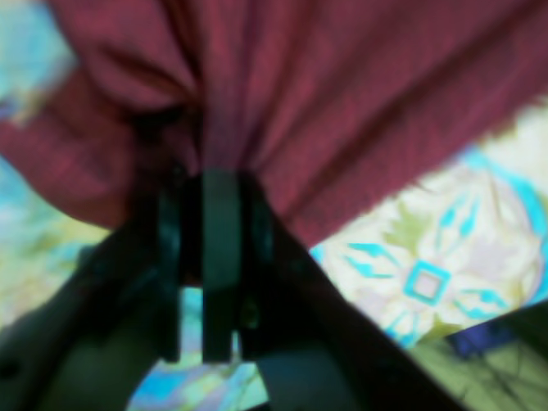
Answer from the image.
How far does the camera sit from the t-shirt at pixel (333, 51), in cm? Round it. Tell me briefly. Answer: From where the picture was taken, the t-shirt at pixel (333, 51) is about 13 centimetres away.
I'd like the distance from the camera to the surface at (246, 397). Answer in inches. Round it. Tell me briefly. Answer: Looking through the camera, the surface at (246, 397) is about 6 inches away.
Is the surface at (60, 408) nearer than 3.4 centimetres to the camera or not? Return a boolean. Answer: false
